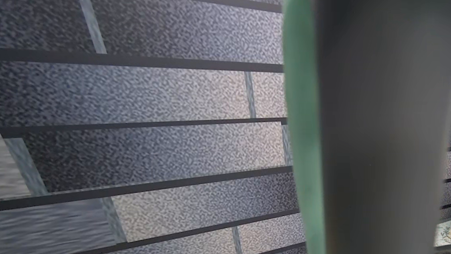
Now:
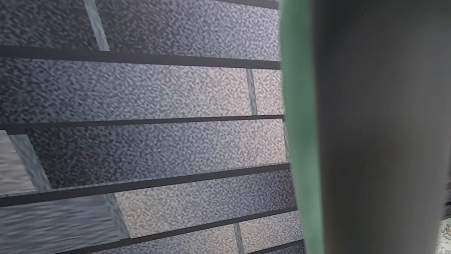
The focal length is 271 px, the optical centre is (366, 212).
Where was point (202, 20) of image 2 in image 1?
[200, 23]
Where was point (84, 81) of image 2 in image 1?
[80, 84]
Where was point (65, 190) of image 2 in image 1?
[61, 194]
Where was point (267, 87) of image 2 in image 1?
[265, 89]
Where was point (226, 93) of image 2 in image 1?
[224, 96]
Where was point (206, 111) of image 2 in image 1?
[204, 114]
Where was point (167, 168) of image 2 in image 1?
[164, 172]
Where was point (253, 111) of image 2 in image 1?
[252, 114]
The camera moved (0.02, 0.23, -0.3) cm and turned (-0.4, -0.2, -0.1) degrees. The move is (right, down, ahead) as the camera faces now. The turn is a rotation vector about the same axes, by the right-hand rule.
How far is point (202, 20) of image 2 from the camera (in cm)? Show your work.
Match in image 1: (200, 23)
Lens distortion: small, but non-square pixels can throw off triangulation
Depth ≈ 40.8 cm
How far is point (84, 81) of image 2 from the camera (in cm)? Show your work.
Match in image 1: (80, 84)
Lens distortion: small, but non-square pixels can throw off triangulation
Depth ≈ 37.0 cm
